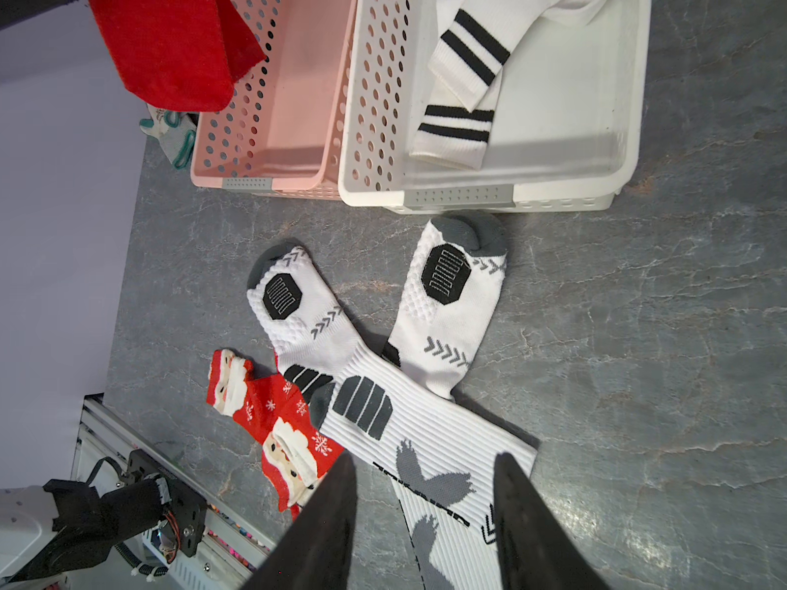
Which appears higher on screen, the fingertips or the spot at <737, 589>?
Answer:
In the frame, the fingertips appear higher than the spot at <737, 589>.
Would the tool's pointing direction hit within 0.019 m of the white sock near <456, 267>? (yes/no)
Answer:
No
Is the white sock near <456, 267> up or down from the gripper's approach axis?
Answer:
To aim directly at the white sock near <456, 267>, the end effector must shift, in its own frame, down.
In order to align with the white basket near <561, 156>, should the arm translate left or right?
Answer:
Horizontally, the white basket is offset from the gripper to the right.
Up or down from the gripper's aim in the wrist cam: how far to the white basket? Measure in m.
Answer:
In the wrist view, the vertical jog that puts the tool tip in line with the white basket is 0.056 m up.
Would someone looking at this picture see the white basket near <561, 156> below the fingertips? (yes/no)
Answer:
No.
